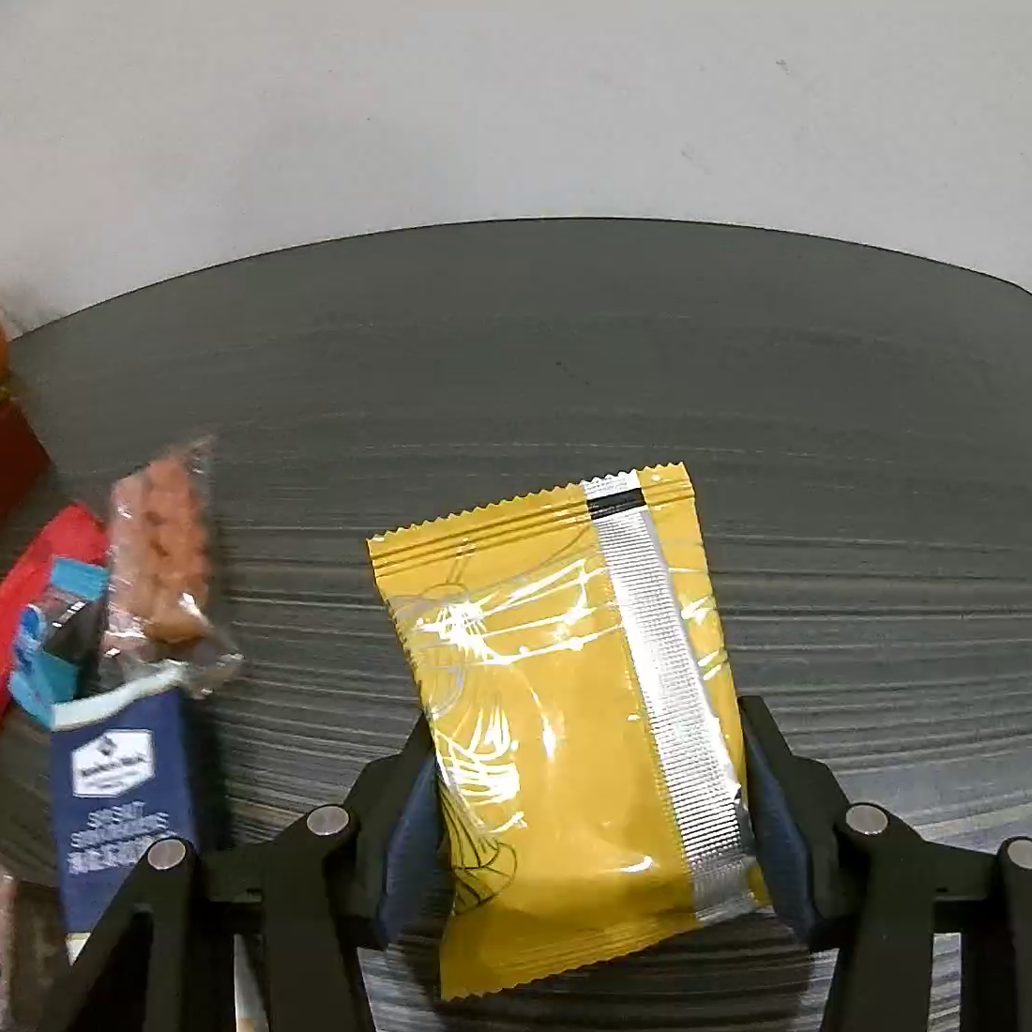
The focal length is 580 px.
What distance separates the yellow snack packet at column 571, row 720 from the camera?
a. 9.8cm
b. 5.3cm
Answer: a. 9.8cm
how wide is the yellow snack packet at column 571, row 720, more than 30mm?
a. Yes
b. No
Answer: a. Yes
